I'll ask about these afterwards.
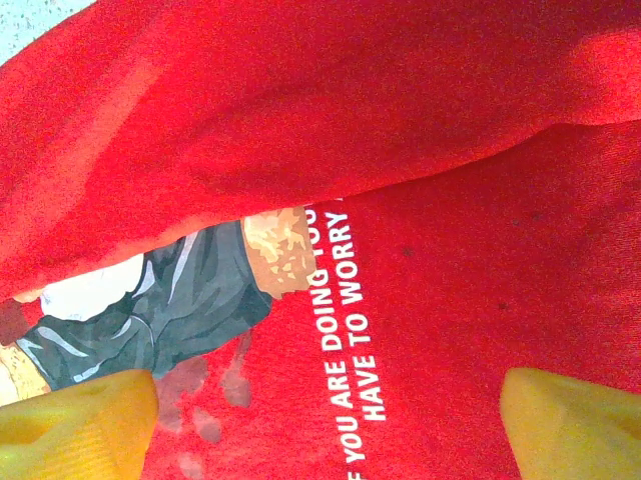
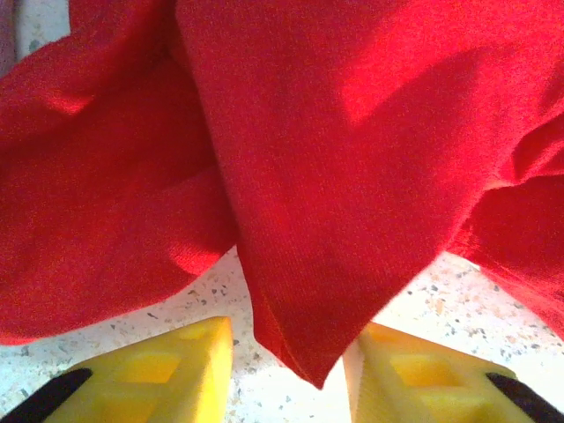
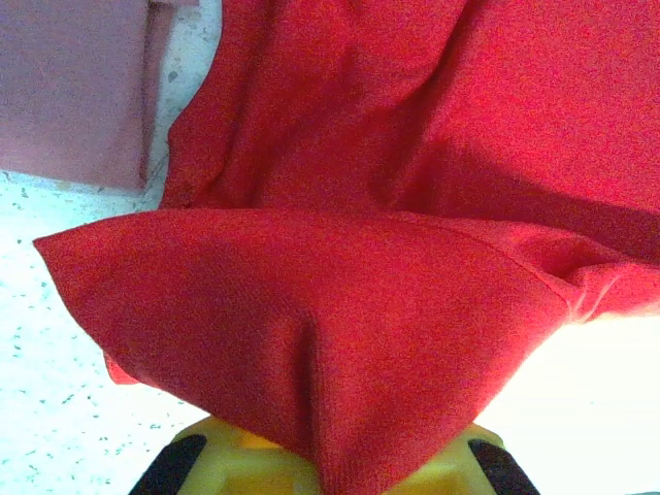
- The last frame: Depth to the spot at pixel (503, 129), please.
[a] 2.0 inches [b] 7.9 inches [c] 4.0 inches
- b
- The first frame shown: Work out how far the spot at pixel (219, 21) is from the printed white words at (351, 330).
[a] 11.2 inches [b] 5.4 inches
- b
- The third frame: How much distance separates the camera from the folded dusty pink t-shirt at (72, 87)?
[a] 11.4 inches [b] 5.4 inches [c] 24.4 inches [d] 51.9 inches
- b
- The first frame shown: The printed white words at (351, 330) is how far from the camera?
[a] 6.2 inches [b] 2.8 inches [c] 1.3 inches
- a
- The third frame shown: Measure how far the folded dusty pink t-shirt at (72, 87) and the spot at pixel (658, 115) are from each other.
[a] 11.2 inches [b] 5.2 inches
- a
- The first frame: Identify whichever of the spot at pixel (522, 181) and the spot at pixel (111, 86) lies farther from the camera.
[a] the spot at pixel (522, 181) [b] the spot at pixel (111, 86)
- b
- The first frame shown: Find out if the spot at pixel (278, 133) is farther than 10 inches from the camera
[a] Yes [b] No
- b
